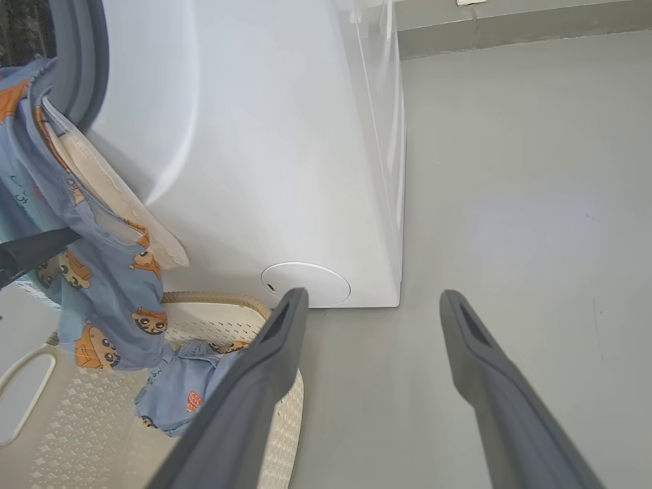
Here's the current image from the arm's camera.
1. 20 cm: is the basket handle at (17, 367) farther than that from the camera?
yes
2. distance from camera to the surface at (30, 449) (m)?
0.339 m
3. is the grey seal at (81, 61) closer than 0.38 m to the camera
yes
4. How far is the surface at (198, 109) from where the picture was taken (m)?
0.228 m
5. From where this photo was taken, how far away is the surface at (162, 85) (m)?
0.234 m
